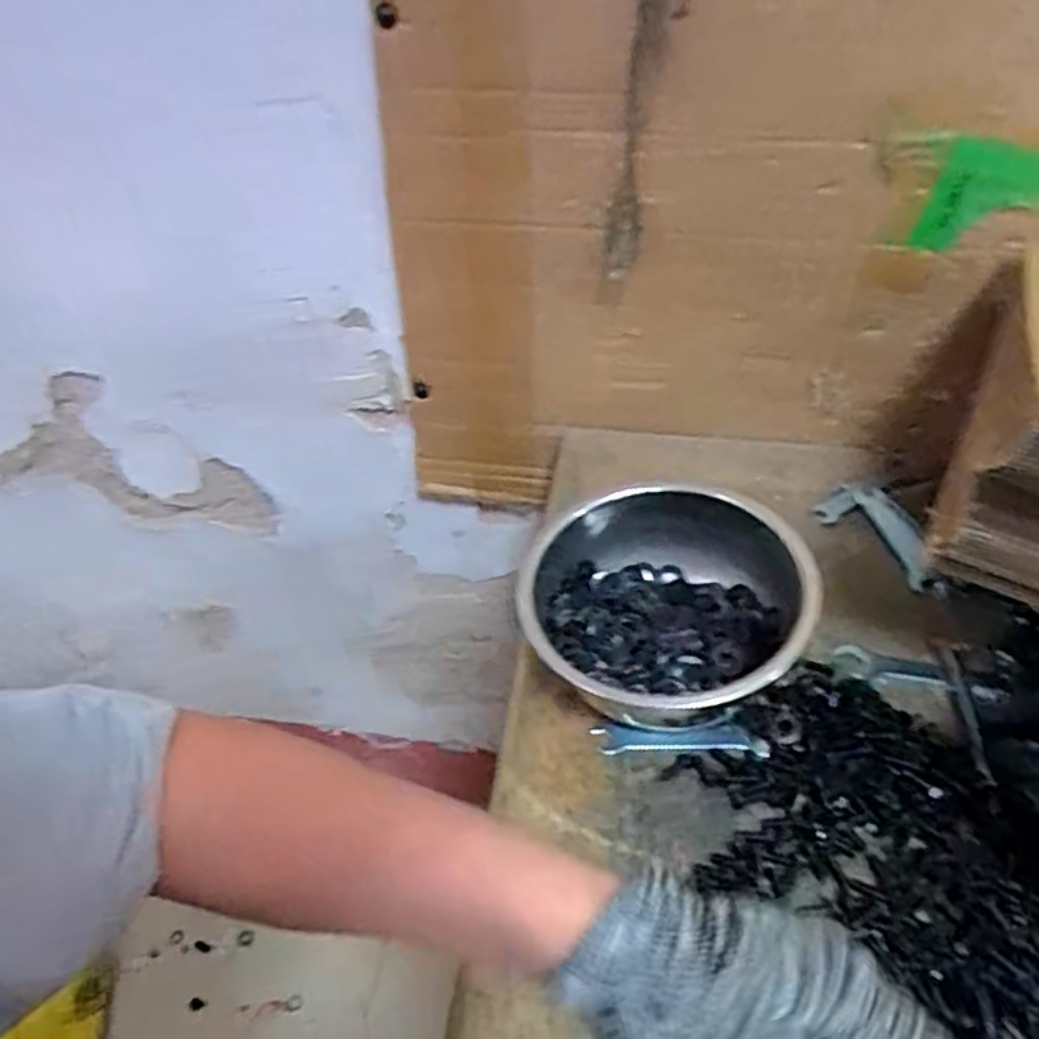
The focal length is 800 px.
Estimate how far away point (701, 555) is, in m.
0.45
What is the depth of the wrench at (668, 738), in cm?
47.9
